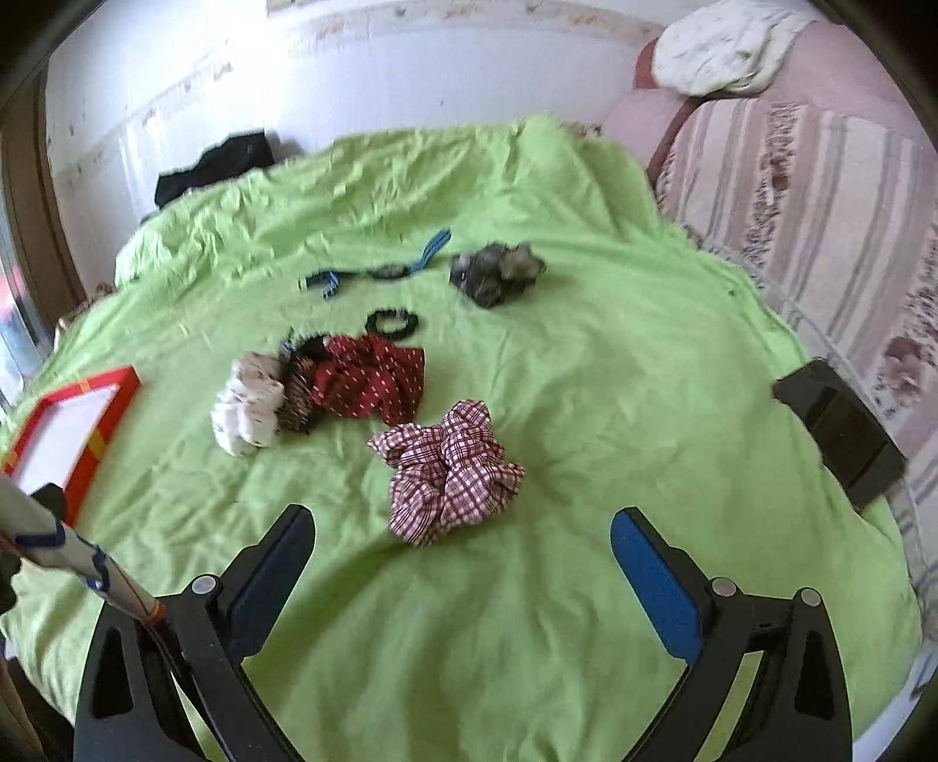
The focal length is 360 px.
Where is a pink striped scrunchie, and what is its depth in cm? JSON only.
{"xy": [454, 477], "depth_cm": 17.5}
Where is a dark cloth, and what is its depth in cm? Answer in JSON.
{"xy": [249, 152], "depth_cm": 55.2}
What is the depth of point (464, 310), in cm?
35.8
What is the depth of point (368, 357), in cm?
26.4
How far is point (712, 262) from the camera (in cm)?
36.9
